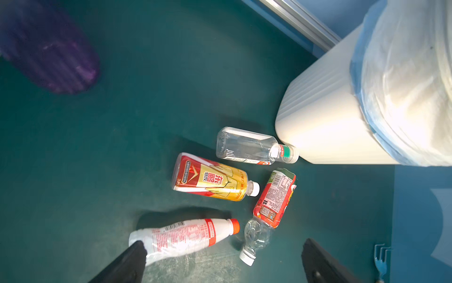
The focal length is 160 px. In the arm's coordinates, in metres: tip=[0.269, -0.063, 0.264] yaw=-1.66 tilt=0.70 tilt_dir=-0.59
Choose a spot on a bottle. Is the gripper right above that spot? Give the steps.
Bottle: at (242, 145)
Going straight down, the gripper lands at: (174, 195)
Offset right in the picture ≈ 0.130 m
Offset up in the picture ≈ 0.096 m
Picture right, in the arm's axes = (cos(yaw), sin(yaw)) = (cos(-1.66), sin(-1.66)) = (-0.089, -0.996)
Picture up, in the arm's axes = (-sin(yaw), cos(yaw)) = (0.996, -0.089)
Move = offset right · picture right + offset up · picture up = 0.130 · (-0.089, -0.996) + 0.096 · (0.996, -0.089) = (0.084, -0.138) m
New position = tip + move = (0.269, -0.063) + (0.084, -0.138) = (0.353, -0.201) m
Distance to move = √(0.084² + (-0.138)²) = 0.162 m
Lined up (within 0.02 m)? 0.162 ≥ 0.02, so no
